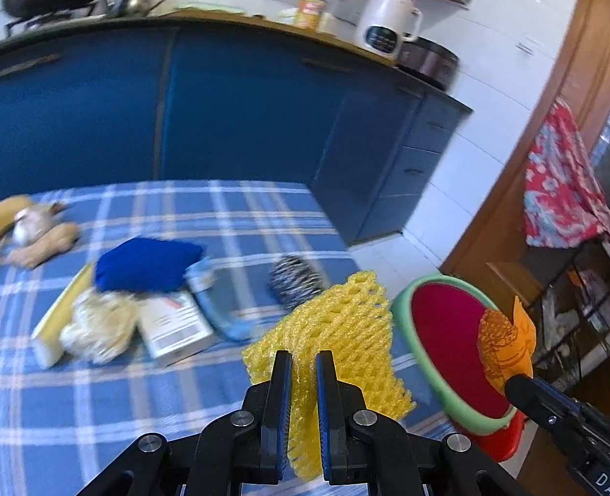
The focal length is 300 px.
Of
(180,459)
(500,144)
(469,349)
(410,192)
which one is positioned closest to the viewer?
(180,459)

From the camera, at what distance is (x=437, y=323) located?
46.9 cm

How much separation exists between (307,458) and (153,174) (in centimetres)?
62.1

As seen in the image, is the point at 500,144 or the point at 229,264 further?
the point at 500,144

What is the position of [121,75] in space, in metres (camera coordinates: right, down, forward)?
(-0.320, -0.317, 0.393)

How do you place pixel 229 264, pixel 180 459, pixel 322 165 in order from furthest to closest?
pixel 322 165 → pixel 229 264 → pixel 180 459

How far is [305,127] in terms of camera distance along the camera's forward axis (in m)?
0.745

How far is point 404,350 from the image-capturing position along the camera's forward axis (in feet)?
0.907

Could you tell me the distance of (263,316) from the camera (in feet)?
0.871

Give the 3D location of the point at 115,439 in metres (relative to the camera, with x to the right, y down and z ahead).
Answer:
(-0.131, 0.125, 0.142)

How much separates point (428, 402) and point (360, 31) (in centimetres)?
105.3

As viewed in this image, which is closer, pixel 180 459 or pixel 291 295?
pixel 180 459

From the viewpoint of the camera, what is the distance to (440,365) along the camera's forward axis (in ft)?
1.597

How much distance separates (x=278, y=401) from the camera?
3.28 inches

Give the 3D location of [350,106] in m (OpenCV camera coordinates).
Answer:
(0.125, -0.403, 0.777)

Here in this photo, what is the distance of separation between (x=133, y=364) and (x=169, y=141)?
49.4 centimetres

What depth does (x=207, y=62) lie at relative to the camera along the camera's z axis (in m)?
0.482

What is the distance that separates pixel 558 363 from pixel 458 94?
1.226 meters

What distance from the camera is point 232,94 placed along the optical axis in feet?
1.852

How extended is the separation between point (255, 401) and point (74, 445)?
0.558 ft

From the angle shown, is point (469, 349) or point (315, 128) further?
point (315, 128)

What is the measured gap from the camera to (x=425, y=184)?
1389 millimetres
